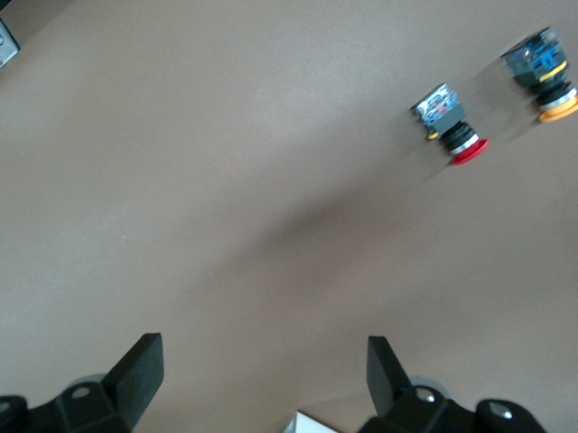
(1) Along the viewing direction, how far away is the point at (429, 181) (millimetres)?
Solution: 387
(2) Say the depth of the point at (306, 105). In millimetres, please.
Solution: 378
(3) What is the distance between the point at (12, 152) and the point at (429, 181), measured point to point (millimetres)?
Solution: 498
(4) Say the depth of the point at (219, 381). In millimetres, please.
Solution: 485
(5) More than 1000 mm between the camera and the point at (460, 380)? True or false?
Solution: false
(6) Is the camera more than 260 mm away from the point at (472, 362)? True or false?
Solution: true
